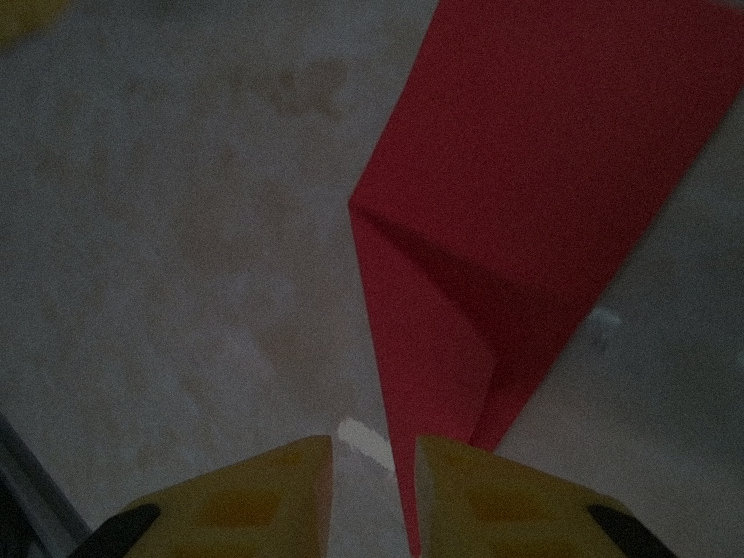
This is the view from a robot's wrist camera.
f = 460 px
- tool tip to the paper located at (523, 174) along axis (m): 0.082
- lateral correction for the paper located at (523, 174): right
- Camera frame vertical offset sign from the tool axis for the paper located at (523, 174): up
